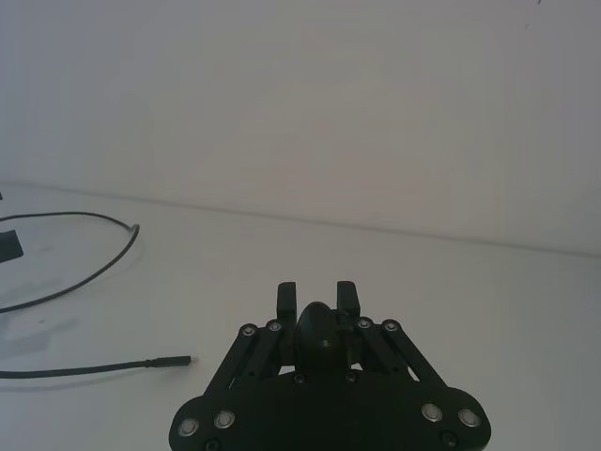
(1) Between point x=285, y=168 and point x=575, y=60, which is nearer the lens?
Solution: point x=575, y=60
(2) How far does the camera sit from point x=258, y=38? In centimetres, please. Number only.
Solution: 52.3
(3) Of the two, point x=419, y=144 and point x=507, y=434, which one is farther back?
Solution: point x=419, y=144
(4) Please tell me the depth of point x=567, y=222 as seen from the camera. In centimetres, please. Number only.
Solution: 55.0
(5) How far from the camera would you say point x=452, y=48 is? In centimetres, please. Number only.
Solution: 48.0
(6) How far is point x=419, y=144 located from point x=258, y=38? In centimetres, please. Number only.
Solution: 27.8
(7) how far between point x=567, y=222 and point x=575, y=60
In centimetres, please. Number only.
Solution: 22.9
